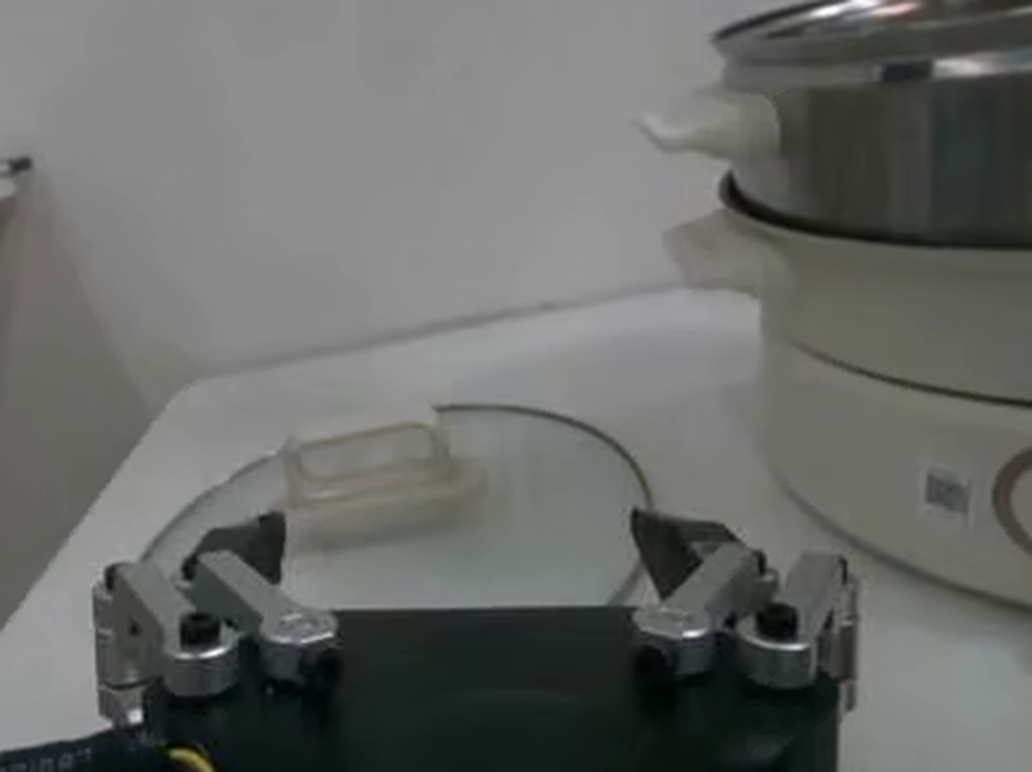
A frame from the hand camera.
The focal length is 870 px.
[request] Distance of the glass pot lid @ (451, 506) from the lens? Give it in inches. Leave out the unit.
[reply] 19.1
